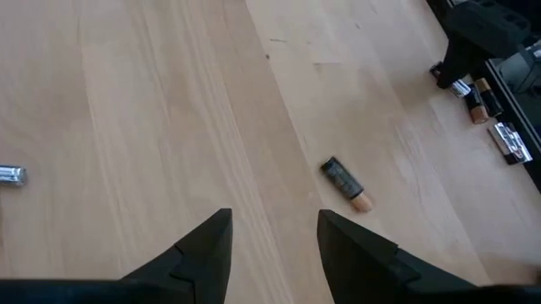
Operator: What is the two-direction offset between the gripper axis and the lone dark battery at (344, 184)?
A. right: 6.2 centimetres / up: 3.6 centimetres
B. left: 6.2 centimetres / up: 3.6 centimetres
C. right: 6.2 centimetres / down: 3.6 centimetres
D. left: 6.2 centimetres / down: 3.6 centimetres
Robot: C
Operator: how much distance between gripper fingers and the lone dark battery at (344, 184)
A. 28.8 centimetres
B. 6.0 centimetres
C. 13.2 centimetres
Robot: C
